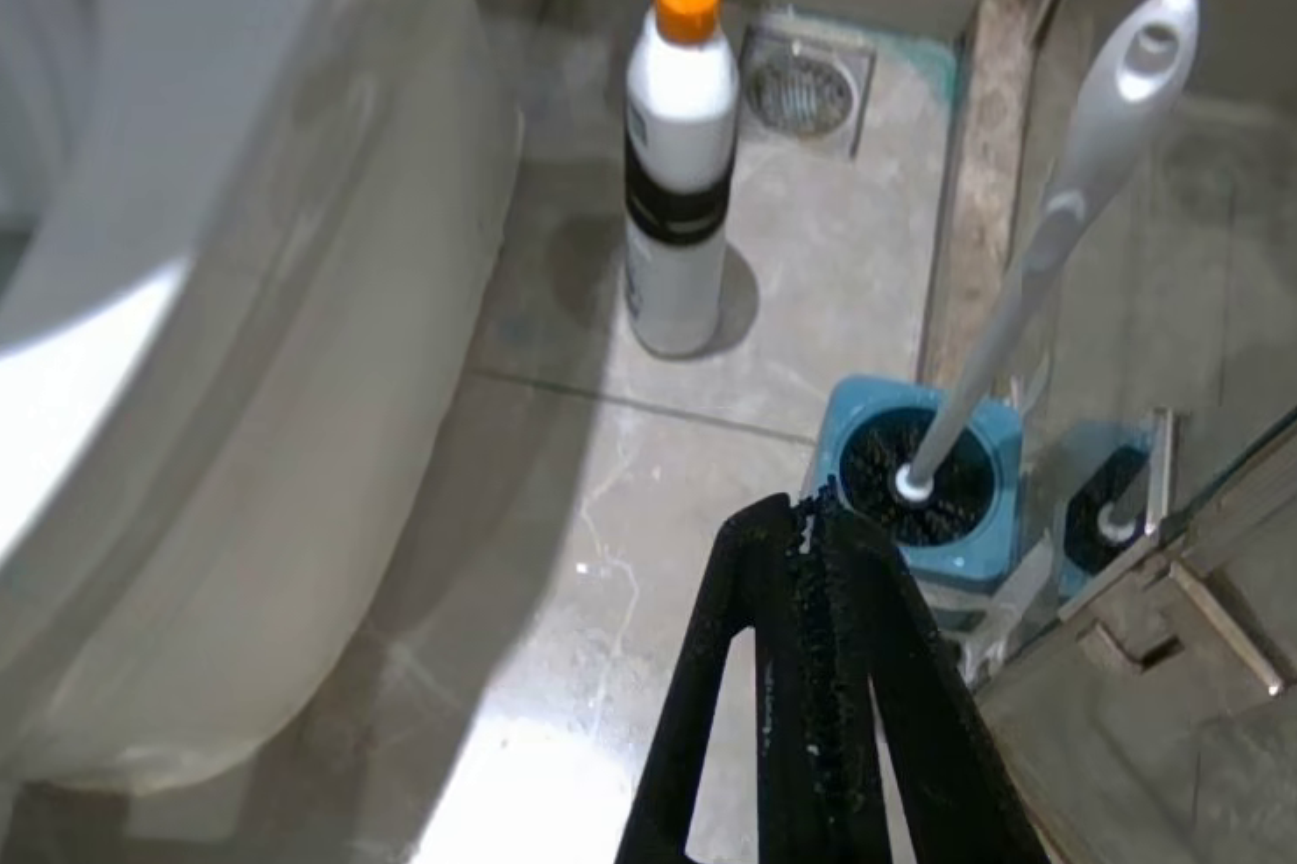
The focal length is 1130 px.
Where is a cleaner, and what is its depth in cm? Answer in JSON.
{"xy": [677, 169], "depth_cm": 58.0}
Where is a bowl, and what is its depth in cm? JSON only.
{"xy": [2, 449], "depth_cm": 29.5}
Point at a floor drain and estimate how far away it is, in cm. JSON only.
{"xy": [801, 84], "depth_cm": 81.5}
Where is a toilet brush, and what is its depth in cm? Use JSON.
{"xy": [1071, 186], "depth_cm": 36.1}
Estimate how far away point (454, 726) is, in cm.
66.8
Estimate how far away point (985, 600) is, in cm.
55.7
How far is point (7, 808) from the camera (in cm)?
64.7
